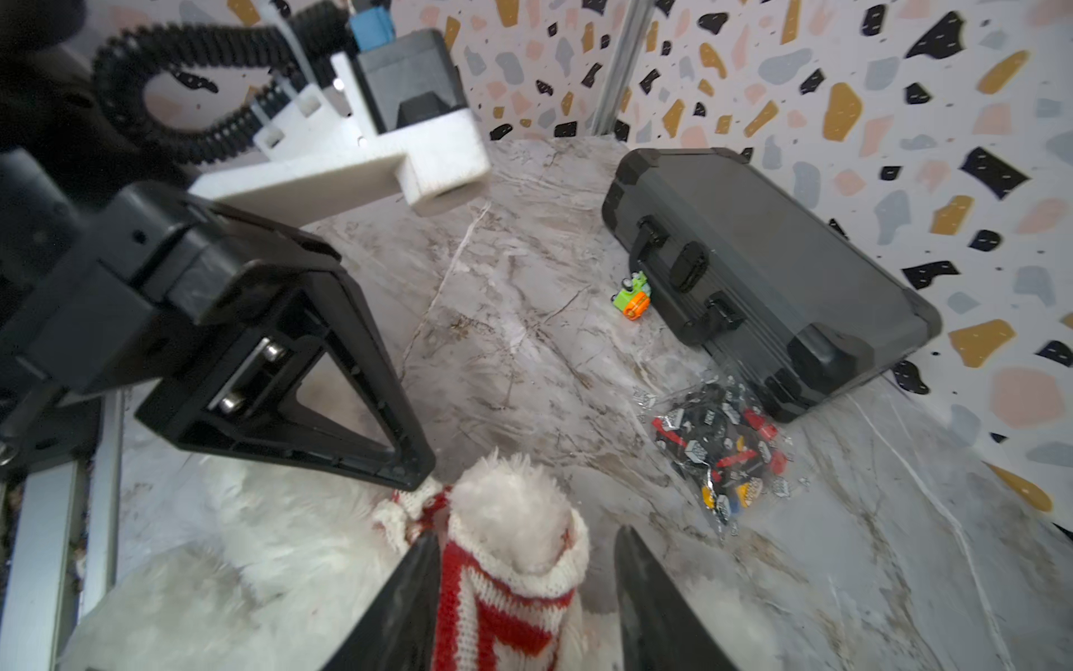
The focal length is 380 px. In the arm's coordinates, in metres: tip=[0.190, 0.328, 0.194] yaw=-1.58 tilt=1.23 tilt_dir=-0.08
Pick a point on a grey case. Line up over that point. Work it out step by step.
Grey case: at (765, 289)
Where the gripper would land: (498, 588)
Gap right in the image ≈ 0.243 m
Gap up in the image ≈ 0.236 m
Image right, in the arm's axes = (cos(yaw), sin(yaw)) = (cos(-1.58), sin(-1.58)) = (-0.009, -1.000)
Image up, in the arm's axes = (-sin(yaw), cos(yaw)) = (1.000, -0.009)
Move = gap right × image right + gap up × image up = 0.243 × (-0.009, -1.000) + 0.236 × (1.000, -0.009) = (0.234, -0.245) m
New position = tip + move = (0.190, 0.328) + (0.234, -0.245) = (0.424, 0.083) m
Length of the move = √(0.234² + (-0.245)²) = 0.339 m
Lined up already (within 0.02 m)? 0.339 ≥ 0.02, so no
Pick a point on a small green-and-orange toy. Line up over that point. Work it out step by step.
Small green-and-orange toy: at (631, 299)
Where the gripper would land: (498, 588)
Gap right in the image ≈ 0.147 m
Gap up in the image ≈ 0.277 m
Image right, in the arm's axes = (cos(yaw), sin(yaw)) = (cos(-1.58), sin(-1.58)) = (-0.009, -1.000)
Image up, in the arm's axes = (-sin(yaw), cos(yaw)) = (1.000, -0.009)
Move = gap right × image right + gap up × image up = 0.147 × (-0.009, -1.000) + 0.277 × (1.000, -0.009) = (0.276, -0.149) m
New position = tip + move = (0.190, 0.328) + (0.276, -0.149) = (0.466, 0.179) m
Length of the move = √(0.276² + (-0.149)²) = 0.314 m
Lined up already (within 0.02 m)? 0.314 ≥ 0.02, so no
